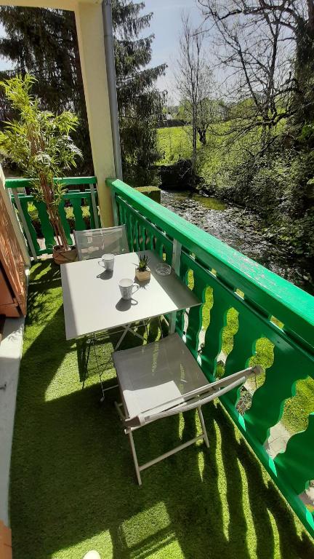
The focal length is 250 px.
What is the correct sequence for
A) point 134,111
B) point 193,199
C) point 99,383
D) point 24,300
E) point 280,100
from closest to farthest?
point 99,383 < point 24,300 < point 280,100 < point 134,111 < point 193,199

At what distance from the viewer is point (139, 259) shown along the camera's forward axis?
2.29 meters

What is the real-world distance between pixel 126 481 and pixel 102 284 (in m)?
1.30

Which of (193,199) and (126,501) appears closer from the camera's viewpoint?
(126,501)

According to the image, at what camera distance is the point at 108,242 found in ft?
9.40

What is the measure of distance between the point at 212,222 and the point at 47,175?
7.72 metres

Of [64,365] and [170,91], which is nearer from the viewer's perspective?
[64,365]

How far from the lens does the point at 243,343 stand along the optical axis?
1.38 metres

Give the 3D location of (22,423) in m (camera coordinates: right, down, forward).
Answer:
(-1.00, 1.07, 1.84)

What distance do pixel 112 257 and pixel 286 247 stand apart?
694 cm

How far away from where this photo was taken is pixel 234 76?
8469mm

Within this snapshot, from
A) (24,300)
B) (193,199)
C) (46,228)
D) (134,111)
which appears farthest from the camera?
(193,199)

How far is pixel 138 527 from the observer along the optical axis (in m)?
1.38

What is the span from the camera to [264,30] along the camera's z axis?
25.0 feet

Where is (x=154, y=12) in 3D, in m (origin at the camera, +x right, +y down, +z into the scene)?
(-0.09, -8.92, 8.33)

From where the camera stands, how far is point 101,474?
5.20ft

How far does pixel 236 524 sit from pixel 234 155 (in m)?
10.0

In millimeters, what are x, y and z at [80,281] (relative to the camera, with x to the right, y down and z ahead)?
(-604, 14, 1959)

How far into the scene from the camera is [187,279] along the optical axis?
6.48 ft

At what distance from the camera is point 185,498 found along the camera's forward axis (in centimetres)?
148

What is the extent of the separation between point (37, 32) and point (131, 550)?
11.4m

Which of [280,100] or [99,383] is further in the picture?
[280,100]

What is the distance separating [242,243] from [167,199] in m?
6.19
